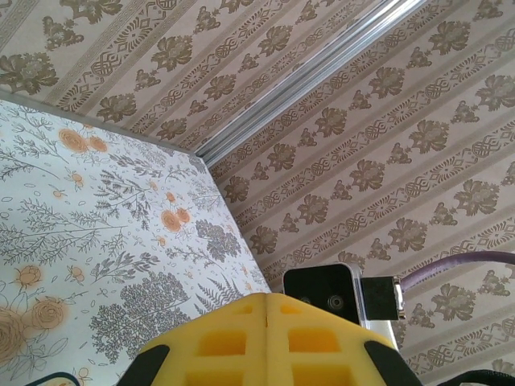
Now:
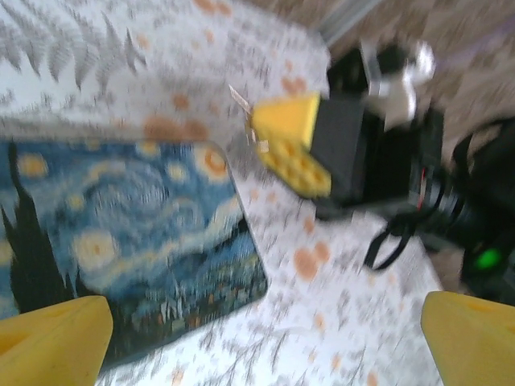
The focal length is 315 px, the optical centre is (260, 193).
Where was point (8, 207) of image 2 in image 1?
out of view
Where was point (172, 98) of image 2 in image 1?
[16, 274]
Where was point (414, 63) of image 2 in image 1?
moved
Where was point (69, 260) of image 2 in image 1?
out of view
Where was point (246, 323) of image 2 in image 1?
out of view
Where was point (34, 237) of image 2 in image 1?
out of view
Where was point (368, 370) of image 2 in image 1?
out of view
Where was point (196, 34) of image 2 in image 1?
[61, 179]
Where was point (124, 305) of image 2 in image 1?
out of view
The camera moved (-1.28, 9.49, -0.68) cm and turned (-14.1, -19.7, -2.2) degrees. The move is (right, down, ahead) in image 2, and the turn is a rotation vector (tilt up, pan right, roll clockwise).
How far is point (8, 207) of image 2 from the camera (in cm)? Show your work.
Same point in image 1: out of view, so can't triangulate
Depth ≈ 15.0 cm
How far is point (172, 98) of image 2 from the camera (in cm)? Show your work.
Same point in image 1: (16, 274)
Lens distortion: small
With the camera's turn undone = (16, 274) rotated by (14.1, 19.7, 2.2) degrees = (160, 182)
Parallax in y = 182 − 98 = 84 px
Pixels from centre = 182 − 193 = -11 px
Depth = (focal length × move down − pixels from centre × move ahead) ÷ parallax = (315 × 9.49 − (-11) × (-0.68)) ÷ 84 = (2989.35 − 7.48) ÷ 84 = 2981.87 ÷ 84 = 35.5 cm
